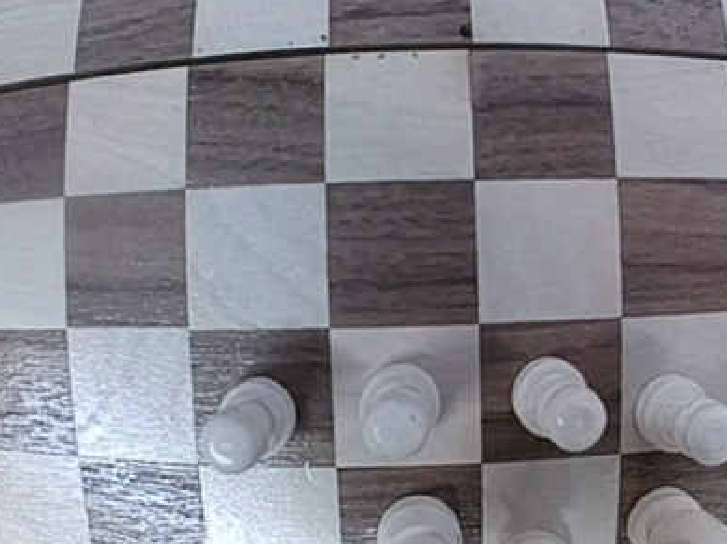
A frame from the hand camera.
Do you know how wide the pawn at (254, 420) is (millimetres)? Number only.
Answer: 13
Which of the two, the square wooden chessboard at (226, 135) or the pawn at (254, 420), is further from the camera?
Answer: square wooden chessboard
